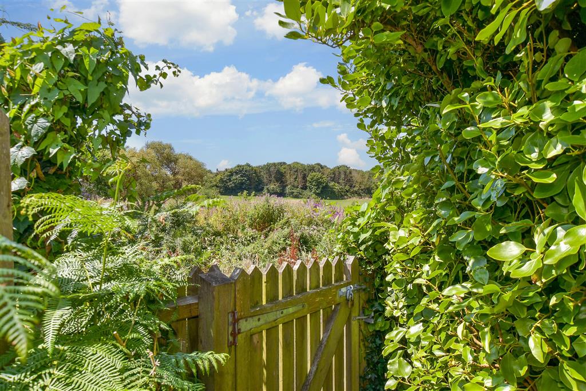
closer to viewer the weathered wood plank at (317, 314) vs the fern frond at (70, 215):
the fern frond
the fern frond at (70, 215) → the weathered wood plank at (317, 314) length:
1.80 meters
